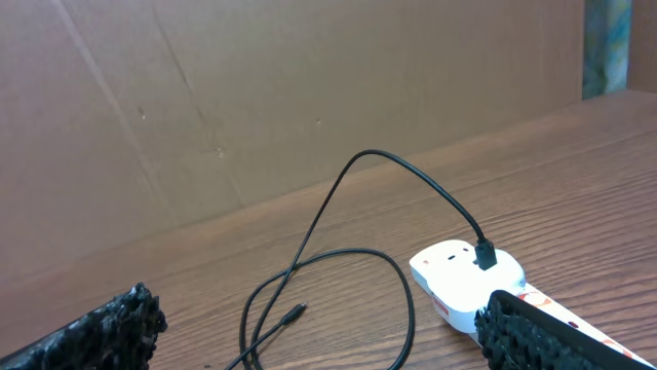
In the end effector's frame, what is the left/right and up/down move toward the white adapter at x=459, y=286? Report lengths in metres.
right: 0.104 and down: 0.111
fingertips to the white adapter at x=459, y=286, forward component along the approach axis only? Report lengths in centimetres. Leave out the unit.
13.3
